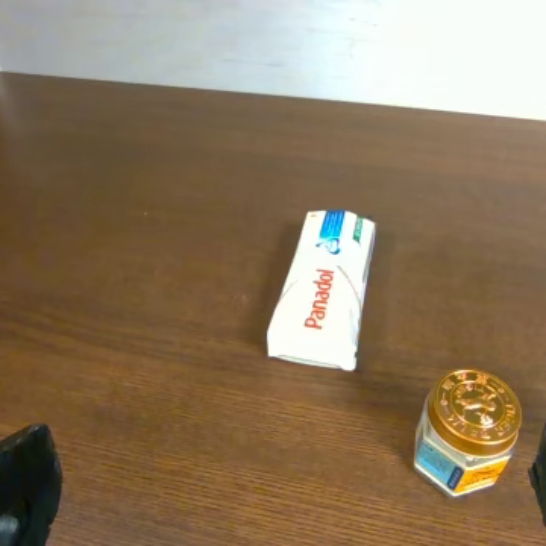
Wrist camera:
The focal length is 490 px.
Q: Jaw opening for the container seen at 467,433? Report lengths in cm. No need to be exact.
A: Approximately 4 cm.
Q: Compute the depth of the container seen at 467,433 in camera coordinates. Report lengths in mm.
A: About 206 mm from the camera.
